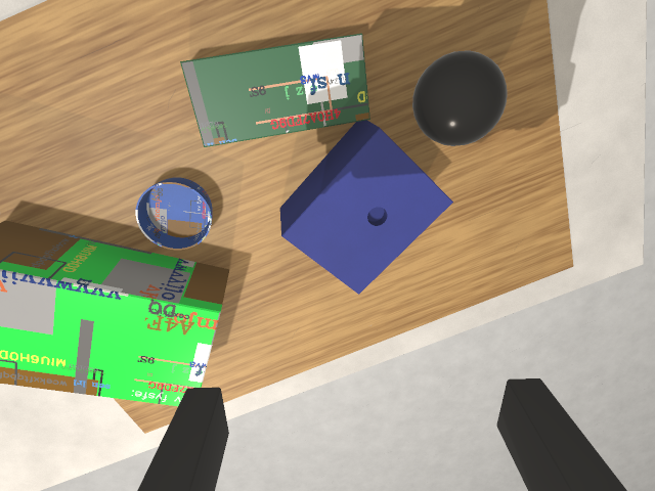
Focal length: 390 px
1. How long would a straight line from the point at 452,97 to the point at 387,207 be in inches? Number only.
2.8
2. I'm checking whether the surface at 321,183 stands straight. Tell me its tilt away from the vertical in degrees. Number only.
1
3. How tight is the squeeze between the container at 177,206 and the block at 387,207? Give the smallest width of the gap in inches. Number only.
1.8
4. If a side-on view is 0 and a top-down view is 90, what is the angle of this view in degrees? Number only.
64
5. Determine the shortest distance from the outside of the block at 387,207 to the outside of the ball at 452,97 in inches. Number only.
0.7
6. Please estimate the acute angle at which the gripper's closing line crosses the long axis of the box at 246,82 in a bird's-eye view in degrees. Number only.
7
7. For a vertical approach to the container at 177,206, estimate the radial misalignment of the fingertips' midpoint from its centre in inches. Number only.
3.6
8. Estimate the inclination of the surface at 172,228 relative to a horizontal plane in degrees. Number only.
0
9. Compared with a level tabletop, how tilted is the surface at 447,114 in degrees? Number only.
37
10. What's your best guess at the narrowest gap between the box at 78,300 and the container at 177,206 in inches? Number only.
0.6
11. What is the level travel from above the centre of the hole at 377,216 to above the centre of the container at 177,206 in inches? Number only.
5.1
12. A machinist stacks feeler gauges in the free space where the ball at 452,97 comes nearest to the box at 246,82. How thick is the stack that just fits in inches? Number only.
1.1
